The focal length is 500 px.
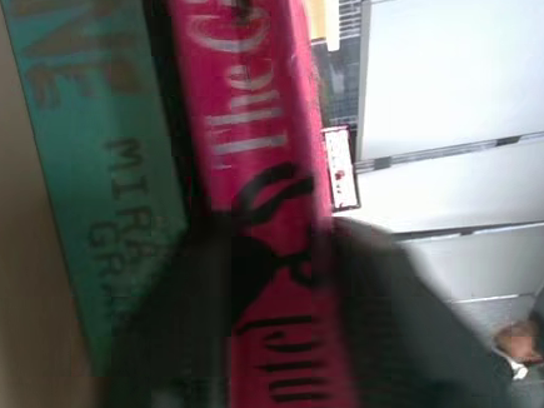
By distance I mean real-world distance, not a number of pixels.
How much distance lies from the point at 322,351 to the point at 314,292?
0.036 feet

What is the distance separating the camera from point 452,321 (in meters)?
0.070

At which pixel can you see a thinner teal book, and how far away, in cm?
[83,148], 11.2 cm

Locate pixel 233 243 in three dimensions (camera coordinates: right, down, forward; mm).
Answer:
(-7, 7, 93)

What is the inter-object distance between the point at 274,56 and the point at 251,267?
4.0 centimetres

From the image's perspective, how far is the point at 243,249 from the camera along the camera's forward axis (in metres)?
0.093

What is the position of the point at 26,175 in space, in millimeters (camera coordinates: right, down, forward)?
(-58, -7, 112)

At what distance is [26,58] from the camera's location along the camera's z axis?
0.111 metres

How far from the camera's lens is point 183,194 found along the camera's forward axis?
0.366 ft

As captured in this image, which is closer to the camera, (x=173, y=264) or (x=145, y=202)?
(x=173, y=264)

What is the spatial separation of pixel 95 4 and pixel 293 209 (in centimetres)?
6.5

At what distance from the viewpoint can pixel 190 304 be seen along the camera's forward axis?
0.074 meters

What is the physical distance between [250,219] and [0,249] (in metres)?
0.055

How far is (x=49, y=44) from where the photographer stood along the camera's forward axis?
11.0 cm

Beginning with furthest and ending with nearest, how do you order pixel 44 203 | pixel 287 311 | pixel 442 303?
pixel 44 203 → pixel 287 311 → pixel 442 303

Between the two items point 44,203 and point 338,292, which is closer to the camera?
point 338,292

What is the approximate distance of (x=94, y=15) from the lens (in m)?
0.108

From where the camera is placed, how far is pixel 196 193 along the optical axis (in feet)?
0.361
